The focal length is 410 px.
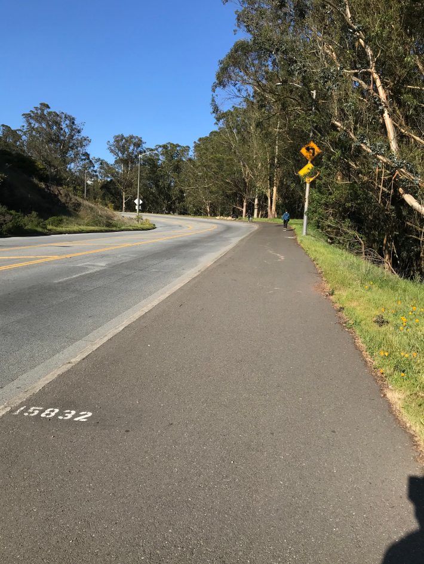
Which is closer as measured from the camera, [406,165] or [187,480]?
[187,480]

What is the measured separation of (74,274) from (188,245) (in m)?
9.63

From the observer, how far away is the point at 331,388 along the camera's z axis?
405 cm

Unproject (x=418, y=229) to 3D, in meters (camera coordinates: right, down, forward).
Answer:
(8.64, -2.18, 16.94)

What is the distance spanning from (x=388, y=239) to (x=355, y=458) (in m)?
19.6

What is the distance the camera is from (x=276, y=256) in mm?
15164

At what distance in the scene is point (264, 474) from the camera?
274cm

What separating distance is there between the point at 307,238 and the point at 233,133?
1692 inches

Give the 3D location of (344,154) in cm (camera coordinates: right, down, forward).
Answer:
(591, -567, 1803)

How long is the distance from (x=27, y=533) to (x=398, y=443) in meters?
2.63

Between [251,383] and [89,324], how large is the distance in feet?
9.75

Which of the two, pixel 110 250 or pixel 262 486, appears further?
pixel 110 250

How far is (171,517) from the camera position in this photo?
2.34 m

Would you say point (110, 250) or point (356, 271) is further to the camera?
point (110, 250)

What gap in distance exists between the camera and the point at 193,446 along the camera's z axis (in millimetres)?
3018

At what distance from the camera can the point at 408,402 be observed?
144 inches

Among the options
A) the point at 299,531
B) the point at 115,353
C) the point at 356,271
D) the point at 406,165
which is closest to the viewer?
the point at 299,531

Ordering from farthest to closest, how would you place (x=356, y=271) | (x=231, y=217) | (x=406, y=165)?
(x=231, y=217) > (x=406, y=165) > (x=356, y=271)

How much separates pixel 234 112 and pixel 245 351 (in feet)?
176

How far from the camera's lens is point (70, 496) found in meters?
2.47

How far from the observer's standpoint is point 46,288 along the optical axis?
8289mm

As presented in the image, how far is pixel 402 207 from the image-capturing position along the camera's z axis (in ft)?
59.6

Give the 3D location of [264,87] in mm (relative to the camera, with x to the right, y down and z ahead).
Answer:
(3305, -12331, 25656)
